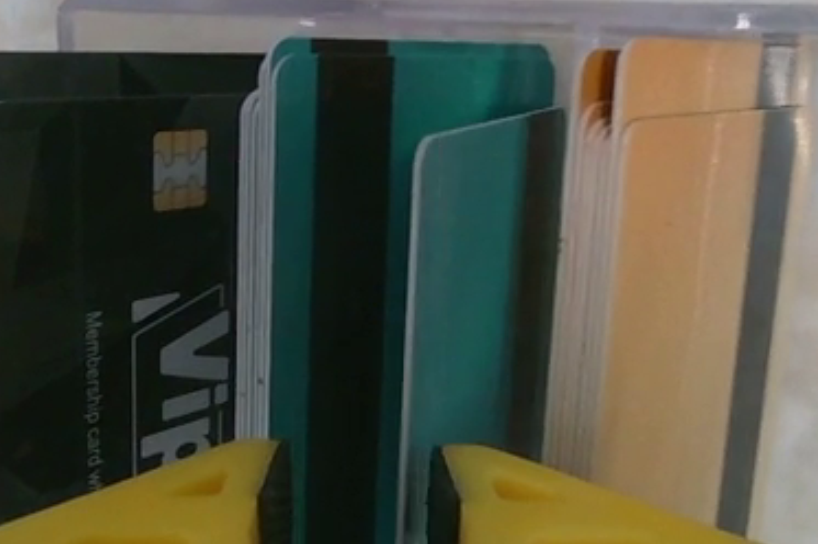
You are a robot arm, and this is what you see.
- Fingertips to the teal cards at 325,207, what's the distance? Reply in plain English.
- Straight-line range from the fingertips to the teal cards at 325,207: 3.1 centimeters.
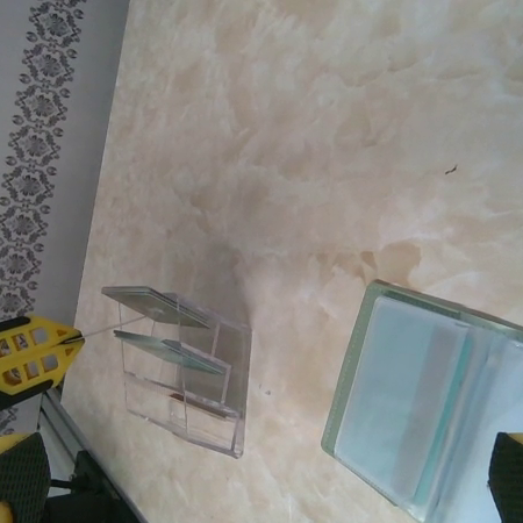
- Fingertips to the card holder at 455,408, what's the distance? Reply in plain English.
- Straight-line range from the fingertips to the card holder at 455,408: 14.8 centimeters.
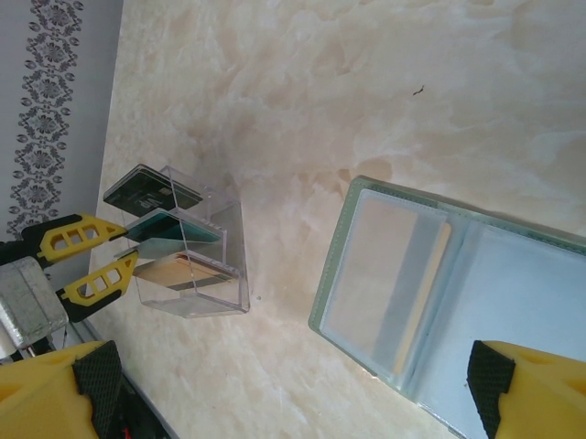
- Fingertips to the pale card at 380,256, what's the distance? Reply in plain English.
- Straight-line range from the fingertips to the pale card at 380,256: 12.3 centimeters.
